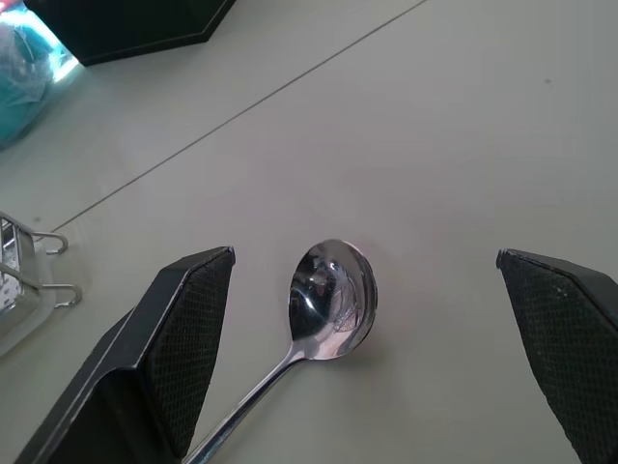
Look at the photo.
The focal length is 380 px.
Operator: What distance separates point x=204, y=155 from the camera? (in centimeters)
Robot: 24.9 cm.
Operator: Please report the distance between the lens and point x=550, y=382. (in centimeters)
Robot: 7.8 cm.
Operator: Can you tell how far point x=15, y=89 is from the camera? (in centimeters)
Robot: 38.5 cm.
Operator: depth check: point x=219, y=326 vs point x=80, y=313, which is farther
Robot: Point x=80, y=313.
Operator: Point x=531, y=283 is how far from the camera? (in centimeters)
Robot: 8.5 cm.
